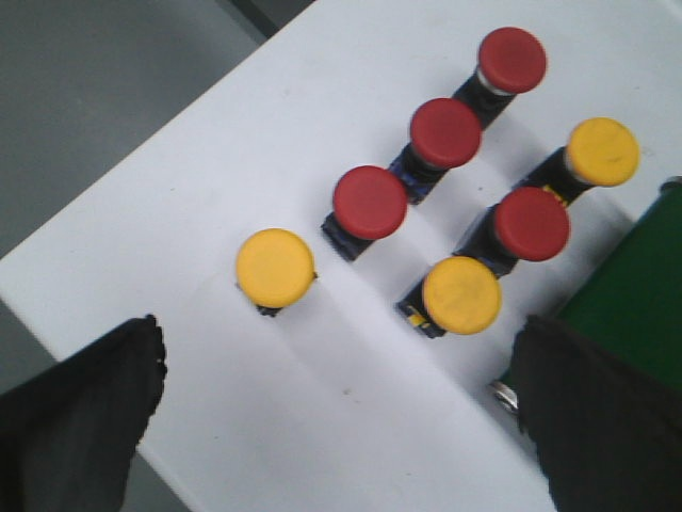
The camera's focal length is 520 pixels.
Which side of the yellow button at 460,292, left or right in the image, would need padding to protect it from a sideways knock against the yellow cap at 275,266? Left.
If this image were mirrored top-to-bottom, would the yellow cap at 275,266 then be to the right or left of the yellow button at 460,292? Left.
Scanning this photo from bottom to top, which of the yellow button at 460,292 or the red button at 370,197 do you reach last? The red button.
